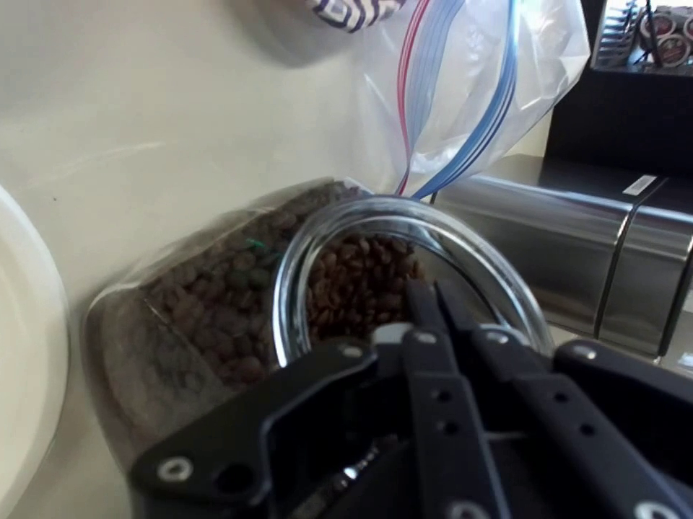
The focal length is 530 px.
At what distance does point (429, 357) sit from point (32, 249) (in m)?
0.17

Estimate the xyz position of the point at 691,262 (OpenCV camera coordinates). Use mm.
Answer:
(254, 2, 398)

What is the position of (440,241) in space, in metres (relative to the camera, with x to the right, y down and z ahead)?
(0.040, -0.008, 0.226)

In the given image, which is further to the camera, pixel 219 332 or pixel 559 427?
pixel 219 332

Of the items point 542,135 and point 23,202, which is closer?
point 23,202

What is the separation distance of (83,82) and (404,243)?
153mm

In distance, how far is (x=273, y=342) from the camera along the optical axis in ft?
0.57

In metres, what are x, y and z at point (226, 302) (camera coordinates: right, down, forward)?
(-0.044, 0.016, 0.192)

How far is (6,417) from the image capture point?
8.66 inches

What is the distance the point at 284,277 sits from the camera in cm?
18.3

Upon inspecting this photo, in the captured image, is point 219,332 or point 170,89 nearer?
point 219,332

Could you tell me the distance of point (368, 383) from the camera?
12.0 centimetres

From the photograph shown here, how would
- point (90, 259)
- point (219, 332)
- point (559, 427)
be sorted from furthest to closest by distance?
point (90, 259), point (219, 332), point (559, 427)

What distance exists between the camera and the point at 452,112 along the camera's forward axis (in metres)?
0.49

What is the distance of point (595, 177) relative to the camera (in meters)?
0.54

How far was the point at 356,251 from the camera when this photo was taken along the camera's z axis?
0.710 ft

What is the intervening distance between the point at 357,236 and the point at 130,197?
11.7 centimetres

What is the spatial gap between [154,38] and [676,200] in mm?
430

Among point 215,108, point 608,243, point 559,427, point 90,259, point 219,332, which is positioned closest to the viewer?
point 559,427

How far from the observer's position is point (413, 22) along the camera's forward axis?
32.8cm

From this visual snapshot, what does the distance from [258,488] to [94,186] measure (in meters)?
0.20

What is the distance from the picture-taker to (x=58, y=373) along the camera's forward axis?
0.742 ft
